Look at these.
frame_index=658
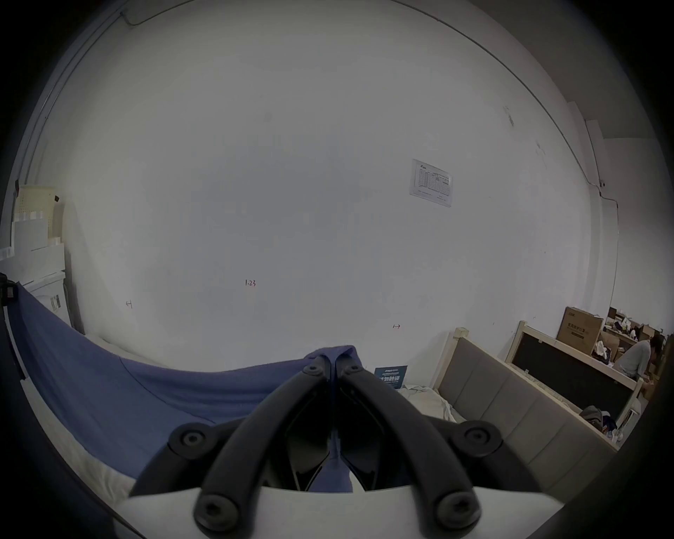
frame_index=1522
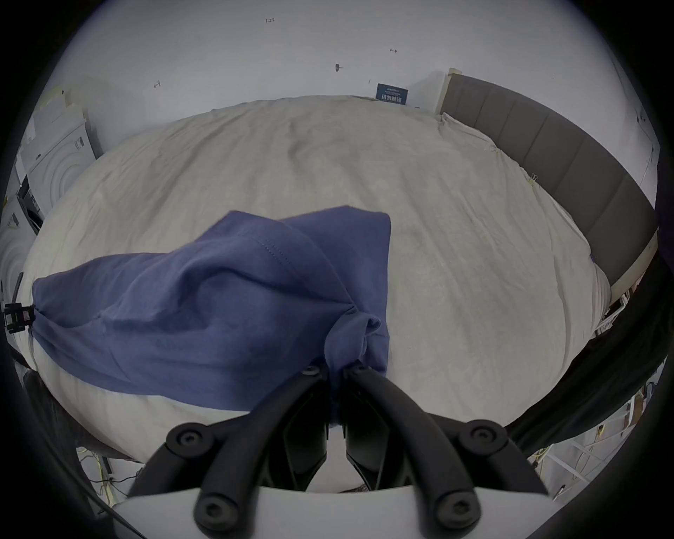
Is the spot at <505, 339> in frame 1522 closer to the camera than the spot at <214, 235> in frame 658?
Yes.
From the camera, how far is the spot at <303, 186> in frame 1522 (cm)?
23.1 cm.
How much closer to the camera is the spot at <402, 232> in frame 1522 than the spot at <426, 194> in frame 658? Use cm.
54.4 cm.
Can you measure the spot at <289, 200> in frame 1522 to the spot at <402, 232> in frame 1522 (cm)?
13.1 cm.
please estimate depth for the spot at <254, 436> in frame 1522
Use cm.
4.2 cm.
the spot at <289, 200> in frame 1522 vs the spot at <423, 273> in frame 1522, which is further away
The spot at <289, 200> in frame 1522.
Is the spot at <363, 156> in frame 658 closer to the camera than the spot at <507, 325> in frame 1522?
No.
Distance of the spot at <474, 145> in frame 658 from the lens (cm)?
74.9 cm.
